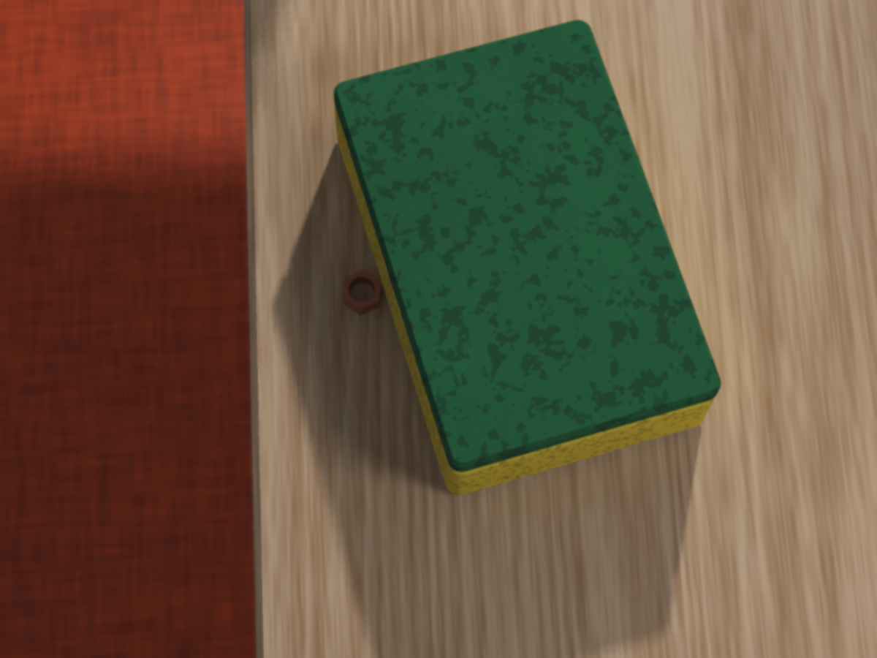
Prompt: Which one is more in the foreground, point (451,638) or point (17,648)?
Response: point (451,638)

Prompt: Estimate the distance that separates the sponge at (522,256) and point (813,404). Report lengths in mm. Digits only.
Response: 86

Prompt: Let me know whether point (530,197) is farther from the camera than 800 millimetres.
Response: no

